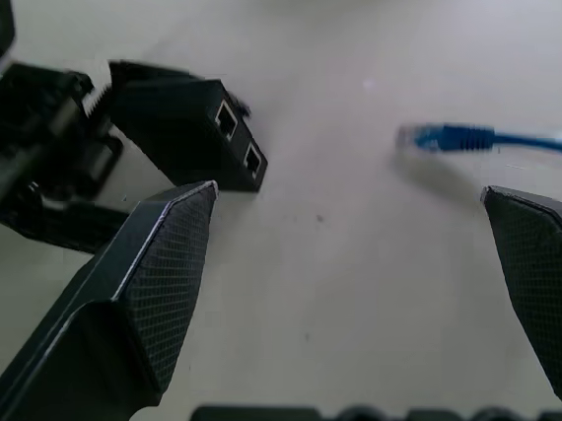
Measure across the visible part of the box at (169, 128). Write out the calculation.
Real size ≈ 5.7 cm
Endpoints: (111, 122), (253, 138)
Apparent size = √((253 - 111)² + (138 - 122)²) = 143 px
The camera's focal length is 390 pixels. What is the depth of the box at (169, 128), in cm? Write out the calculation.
Distance = focal length · real size / apparent size = 390 · 5.7 / 143 = 15.5 cm
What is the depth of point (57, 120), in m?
0.155
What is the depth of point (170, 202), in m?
0.078
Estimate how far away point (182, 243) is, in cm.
7.9
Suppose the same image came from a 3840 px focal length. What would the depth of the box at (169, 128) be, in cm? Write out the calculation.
Distance = focal length · real size / apparent size = 3840 · 5.7 / 143 = 153.1 cm
